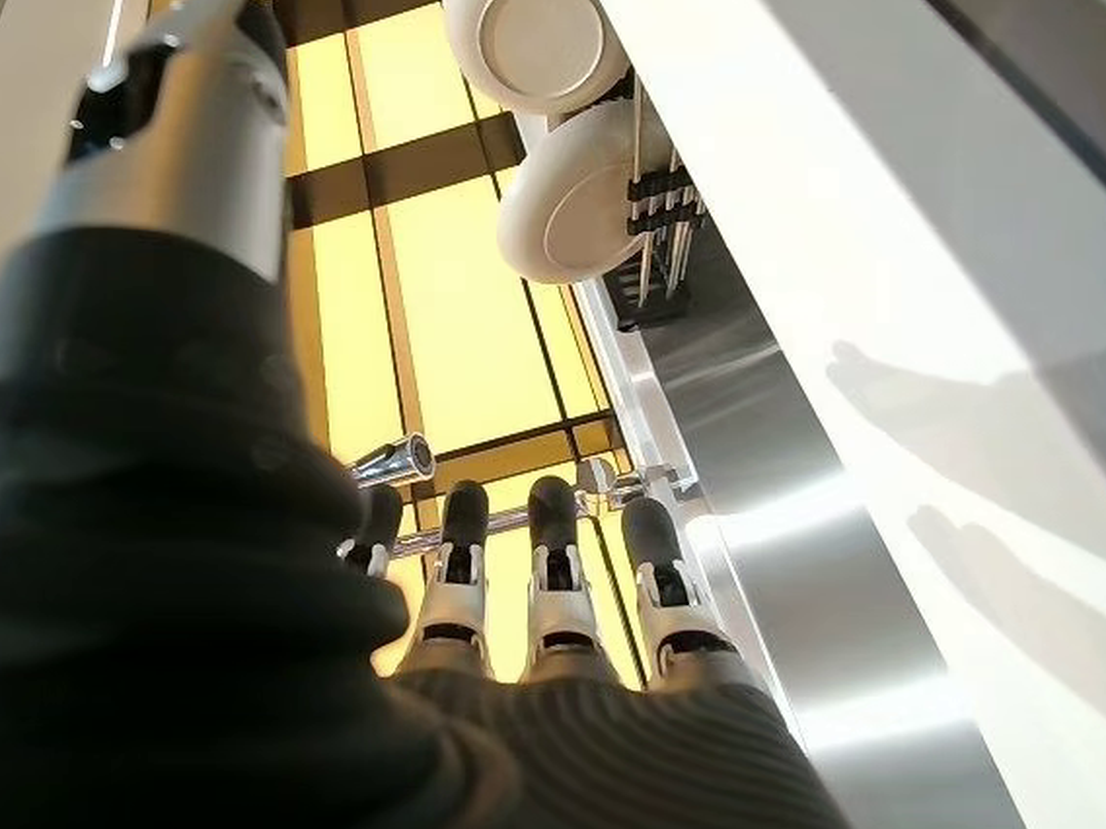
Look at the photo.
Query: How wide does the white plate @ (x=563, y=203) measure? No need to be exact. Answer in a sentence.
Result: The estimated width of the white plate @ (x=563, y=203) is 11 centimeters.
